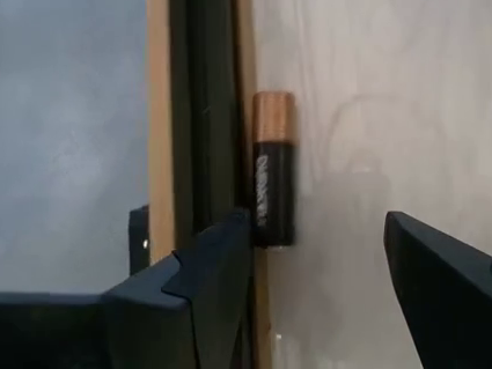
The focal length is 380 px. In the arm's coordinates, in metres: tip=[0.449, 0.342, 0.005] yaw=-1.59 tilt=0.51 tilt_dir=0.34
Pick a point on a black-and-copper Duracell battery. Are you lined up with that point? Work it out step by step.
Black-and-copper Duracell battery: at (276, 139)
Where the gripper would land: (311, 229)
Error right in the image ≈ -0.010 m
Error up in the image ≈ 0.027 m
Image right, in the arm's axes = (cos(yaw), sin(yaw)) = (cos(-1.59), sin(-1.59)) = (-0.019, -1.000)
Image up, in the arm's axes = (-sin(yaw), cos(yaw)) = (1.000, -0.019)
Move = error right · image right + error up · image up = -0.010 · (-0.019, -1.000) + 0.027 · (1.000, -0.019) = (0.027, 0.009) m
Goal = tip + move = (0.449, 0.342) + (0.027, 0.009) = (0.476, 0.351) m
Distance to move = √(0.027² + 0.009²) = 0.028 m
Lined up (within 0.02 m)? 0.028 ≥ 0.02, so no
